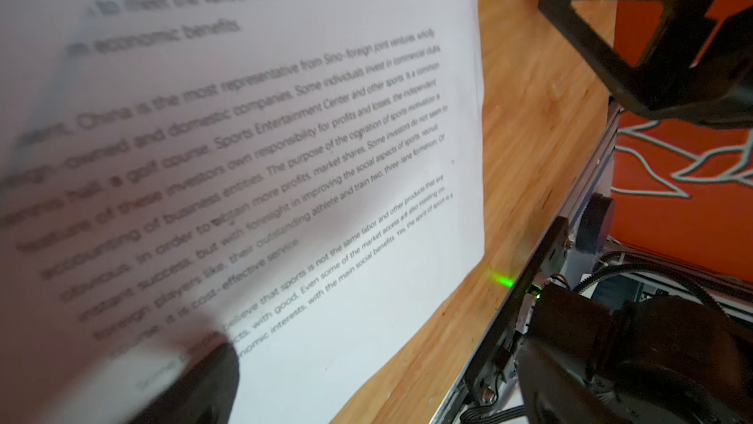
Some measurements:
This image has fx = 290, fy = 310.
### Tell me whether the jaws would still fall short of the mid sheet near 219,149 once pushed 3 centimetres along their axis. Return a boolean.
false

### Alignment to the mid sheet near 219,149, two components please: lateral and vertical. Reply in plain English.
Jog 4.0 centimetres to the left and 6.2 centimetres up.

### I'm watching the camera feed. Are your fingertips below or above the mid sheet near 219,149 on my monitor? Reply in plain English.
The fingertips appear below the mid sheet near 219,149 in the frame.

